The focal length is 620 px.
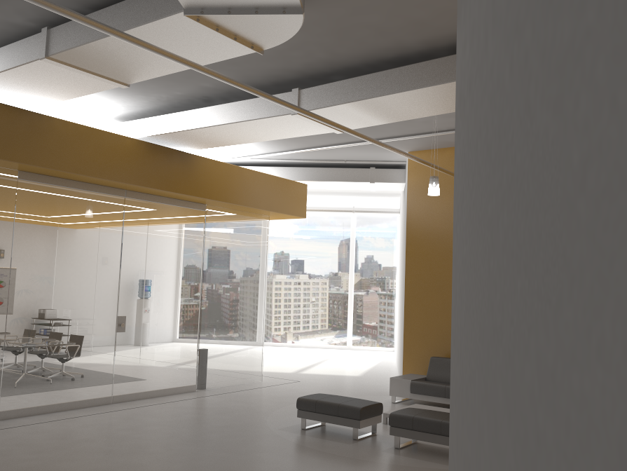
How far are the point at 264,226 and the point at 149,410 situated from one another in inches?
178

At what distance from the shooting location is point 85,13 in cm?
628

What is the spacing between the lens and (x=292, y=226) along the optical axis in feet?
65.8

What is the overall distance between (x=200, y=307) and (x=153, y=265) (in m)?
1.29

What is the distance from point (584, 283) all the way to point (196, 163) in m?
9.55

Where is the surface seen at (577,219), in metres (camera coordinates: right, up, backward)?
(0.53, 0.03, -1.24)

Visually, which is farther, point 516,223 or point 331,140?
point 331,140

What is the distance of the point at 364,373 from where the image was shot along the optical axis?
14.0 meters

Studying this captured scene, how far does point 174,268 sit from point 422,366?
4.71 m

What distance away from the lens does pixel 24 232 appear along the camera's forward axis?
334 inches

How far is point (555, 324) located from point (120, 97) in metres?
8.67

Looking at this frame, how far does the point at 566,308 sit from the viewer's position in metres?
1.30

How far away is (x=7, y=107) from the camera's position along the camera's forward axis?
782 cm

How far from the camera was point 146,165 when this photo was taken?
9510 millimetres

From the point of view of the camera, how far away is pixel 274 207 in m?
11.9

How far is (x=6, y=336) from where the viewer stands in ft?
27.1

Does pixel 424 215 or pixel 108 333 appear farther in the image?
pixel 424 215

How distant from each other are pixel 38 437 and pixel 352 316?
512 inches

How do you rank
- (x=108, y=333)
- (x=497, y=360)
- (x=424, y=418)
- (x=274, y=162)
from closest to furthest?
(x=497, y=360) < (x=424, y=418) < (x=108, y=333) < (x=274, y=162)

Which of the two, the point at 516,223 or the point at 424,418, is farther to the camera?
the point at 424,418

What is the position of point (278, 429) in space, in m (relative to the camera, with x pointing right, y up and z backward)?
(-0.46, -2.53, -8.13)

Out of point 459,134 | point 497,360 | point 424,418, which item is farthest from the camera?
point 424,418

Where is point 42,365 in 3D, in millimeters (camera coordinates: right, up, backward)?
(-3729, -1788, -8639)
